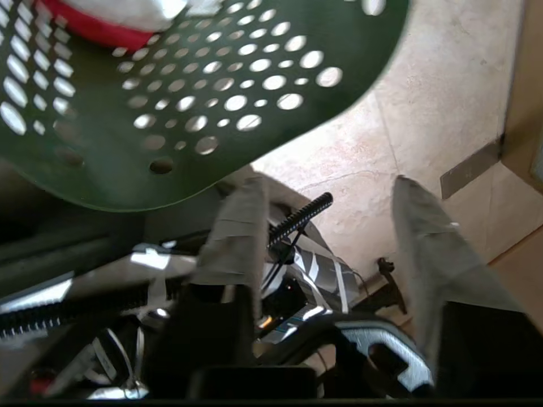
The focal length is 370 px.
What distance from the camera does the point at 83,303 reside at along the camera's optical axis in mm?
435

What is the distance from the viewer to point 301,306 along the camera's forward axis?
57.7cm

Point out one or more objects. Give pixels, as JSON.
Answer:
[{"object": "basket wall", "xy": [163, 112]}, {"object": "red garment", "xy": [89, 25]}]

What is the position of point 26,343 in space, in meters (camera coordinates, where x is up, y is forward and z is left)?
(-0.151, 0.409, 0.263)

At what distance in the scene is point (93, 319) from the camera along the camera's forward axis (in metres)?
0.43

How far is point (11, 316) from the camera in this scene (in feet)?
1.32

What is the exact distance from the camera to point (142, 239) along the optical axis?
47.9 centimetres

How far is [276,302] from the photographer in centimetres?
59.0

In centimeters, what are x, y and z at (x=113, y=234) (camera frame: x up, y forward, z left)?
(-3.9, 47.9, 20.0)

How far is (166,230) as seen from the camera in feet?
1.60

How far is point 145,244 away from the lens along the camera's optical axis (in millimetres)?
474
